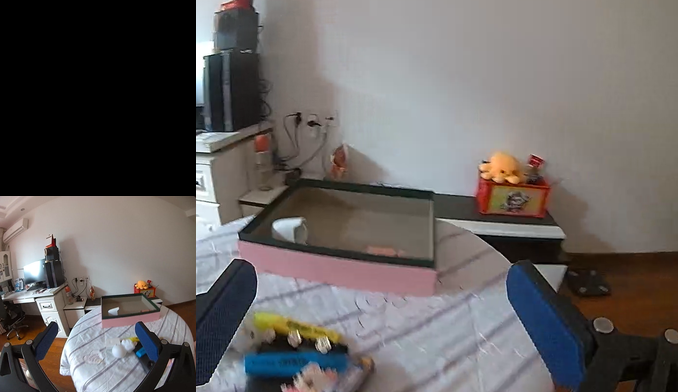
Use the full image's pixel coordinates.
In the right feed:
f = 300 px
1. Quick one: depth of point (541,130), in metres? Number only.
1.47
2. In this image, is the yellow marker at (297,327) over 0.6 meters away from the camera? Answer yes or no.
no
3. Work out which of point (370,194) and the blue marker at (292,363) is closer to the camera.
blue marker at (292,363)
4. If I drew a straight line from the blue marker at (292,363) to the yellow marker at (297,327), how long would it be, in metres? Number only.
0.06
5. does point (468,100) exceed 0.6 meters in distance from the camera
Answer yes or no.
yes
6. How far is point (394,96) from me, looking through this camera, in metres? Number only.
1.38
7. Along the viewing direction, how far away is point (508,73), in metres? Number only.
1.37
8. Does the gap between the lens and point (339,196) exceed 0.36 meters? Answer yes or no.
yes
